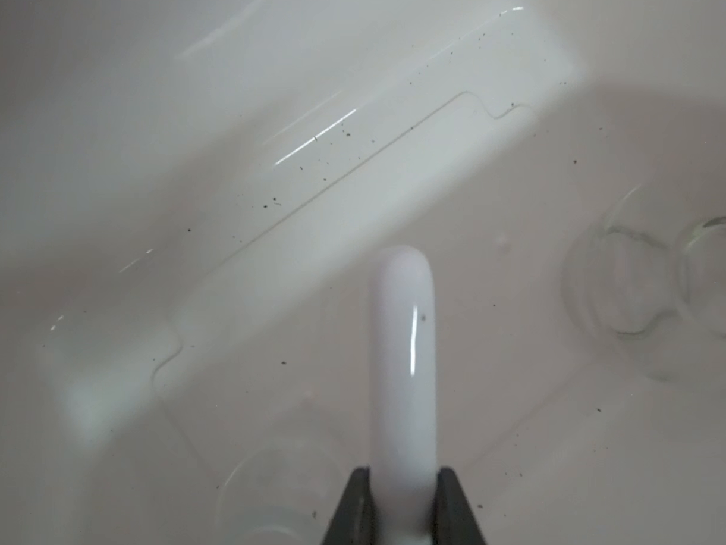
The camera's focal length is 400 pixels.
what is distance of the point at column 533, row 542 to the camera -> Close to 18.2 cm.
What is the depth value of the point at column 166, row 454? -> About 18.0 cm.
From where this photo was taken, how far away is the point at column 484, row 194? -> That's 18.7 cm.
